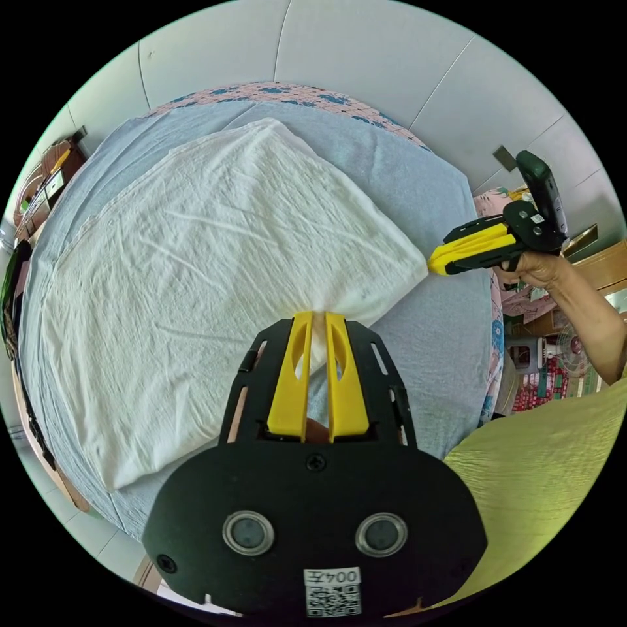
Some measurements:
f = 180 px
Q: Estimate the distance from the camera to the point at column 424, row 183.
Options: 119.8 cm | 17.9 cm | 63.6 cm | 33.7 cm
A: 33.7 cm
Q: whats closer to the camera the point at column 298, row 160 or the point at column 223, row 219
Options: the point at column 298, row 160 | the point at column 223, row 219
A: the point at column 223, row 219
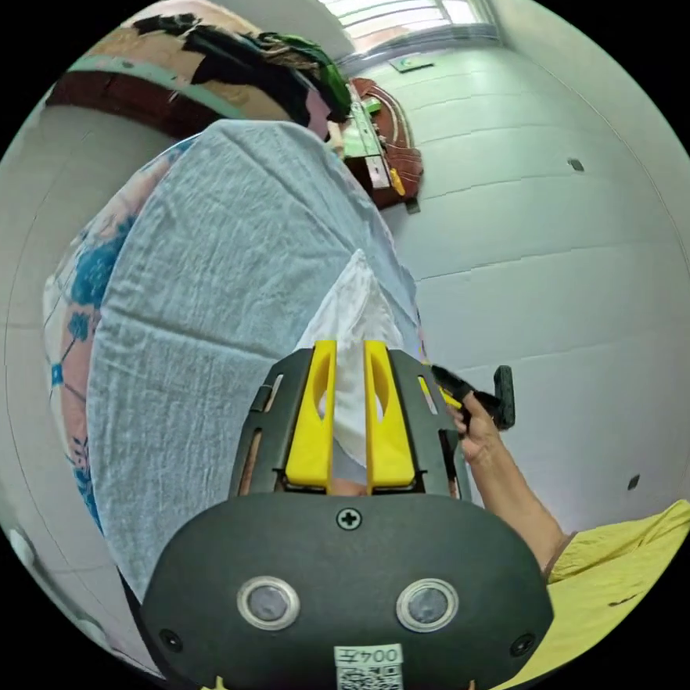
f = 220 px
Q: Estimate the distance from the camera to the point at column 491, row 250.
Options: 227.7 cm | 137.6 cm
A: 137.6 cm
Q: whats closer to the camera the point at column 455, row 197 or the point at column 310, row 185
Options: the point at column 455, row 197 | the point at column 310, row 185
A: the point at column 310, row 185
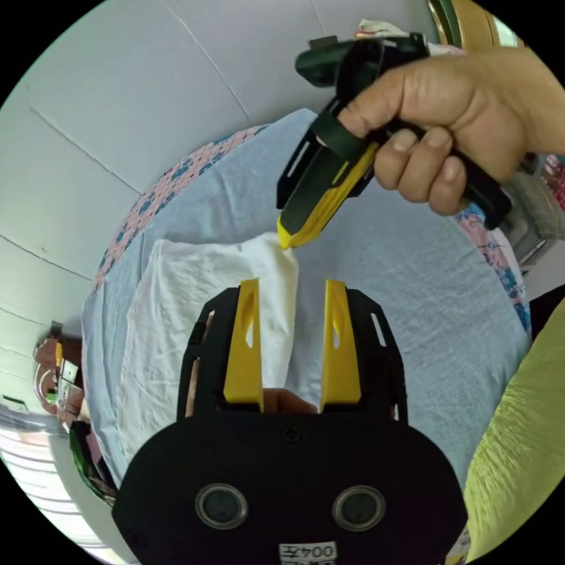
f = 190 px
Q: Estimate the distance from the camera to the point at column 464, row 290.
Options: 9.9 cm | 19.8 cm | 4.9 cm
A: 19.8 cm
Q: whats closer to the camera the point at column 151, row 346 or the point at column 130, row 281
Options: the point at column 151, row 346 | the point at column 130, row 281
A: the point at column 151, row 346
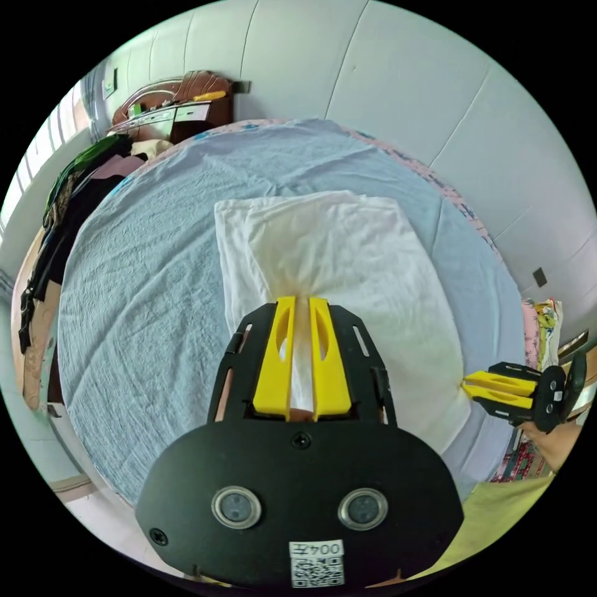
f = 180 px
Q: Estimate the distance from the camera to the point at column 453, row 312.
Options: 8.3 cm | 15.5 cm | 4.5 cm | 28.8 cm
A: 28.8 cm
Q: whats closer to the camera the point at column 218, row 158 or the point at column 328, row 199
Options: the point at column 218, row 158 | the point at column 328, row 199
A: the point at column 328, row 199
